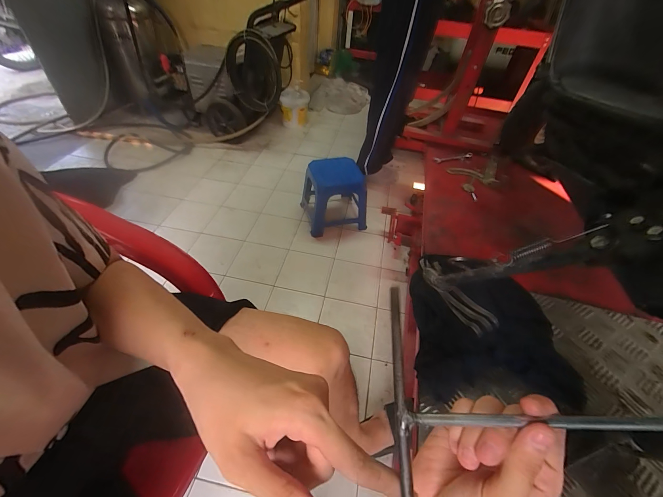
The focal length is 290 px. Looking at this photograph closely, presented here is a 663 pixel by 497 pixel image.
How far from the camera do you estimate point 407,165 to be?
1.733 meters

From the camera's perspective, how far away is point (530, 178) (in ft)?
2.800

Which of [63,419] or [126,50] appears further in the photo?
[126,50]

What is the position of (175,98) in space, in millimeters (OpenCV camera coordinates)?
(-868, -835, 1635)

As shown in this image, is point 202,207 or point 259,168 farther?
point 259,168

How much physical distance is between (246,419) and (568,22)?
30.20 inches

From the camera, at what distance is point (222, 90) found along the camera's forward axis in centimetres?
151.9

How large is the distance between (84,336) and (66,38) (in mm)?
1909

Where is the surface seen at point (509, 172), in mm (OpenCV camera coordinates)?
(511, -217, 847)

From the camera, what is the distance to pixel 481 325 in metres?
0.472

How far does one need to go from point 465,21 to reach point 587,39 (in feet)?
2.819

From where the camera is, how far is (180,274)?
478 millimetres

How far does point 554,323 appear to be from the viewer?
1.748 ft

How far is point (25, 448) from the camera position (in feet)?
0.719

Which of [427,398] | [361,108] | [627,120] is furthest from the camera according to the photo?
[361,108]

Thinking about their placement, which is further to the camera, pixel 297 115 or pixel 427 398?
pixel 297 115

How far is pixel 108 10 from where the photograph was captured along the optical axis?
1406mm

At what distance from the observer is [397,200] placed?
1.511 metres

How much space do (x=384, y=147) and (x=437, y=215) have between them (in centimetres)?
91.2

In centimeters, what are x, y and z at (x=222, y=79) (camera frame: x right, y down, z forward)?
(-54.8, -84.6, 147.9)

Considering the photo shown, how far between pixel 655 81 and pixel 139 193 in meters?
1.692

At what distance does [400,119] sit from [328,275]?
0.883 meters

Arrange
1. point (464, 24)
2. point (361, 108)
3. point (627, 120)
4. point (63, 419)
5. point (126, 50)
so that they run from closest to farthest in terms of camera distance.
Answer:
point (63, 419), point (627, 120), point (464, 24), point (126, 50), point (361, 108)
